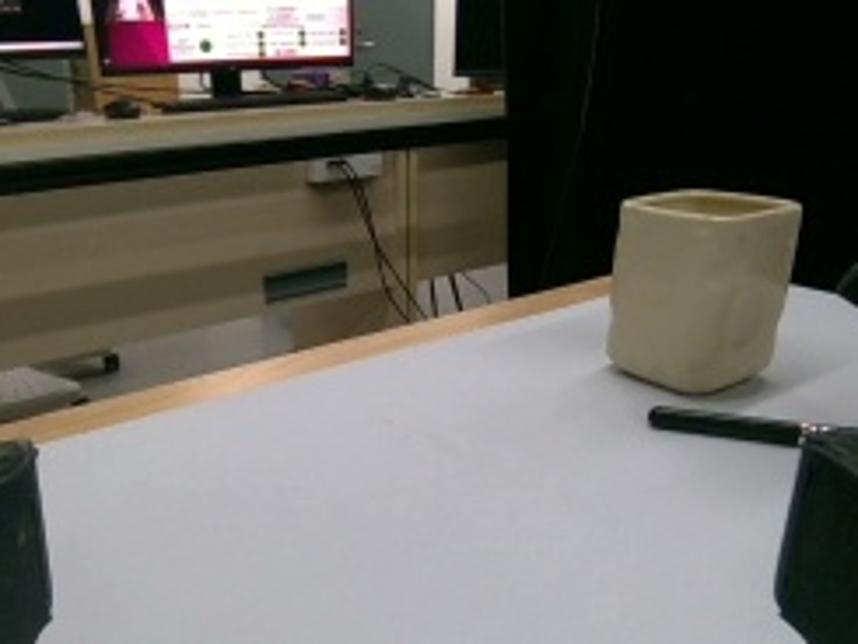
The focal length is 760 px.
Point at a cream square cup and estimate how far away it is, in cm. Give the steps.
Pixel: (702, 292)
Edge pixels: (614, 281), (781, 302)
Apparent size = √((781 − 614)² + (302 − 281)²) = 168 px
Actual size ≈ 9.4 cm
Depth = focal length × actual size ÷ apparent size = 760 × 9.4 ÷ 168 = 42.5 cm
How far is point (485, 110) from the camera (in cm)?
151.8
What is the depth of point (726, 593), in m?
0.291
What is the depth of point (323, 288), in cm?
171.8
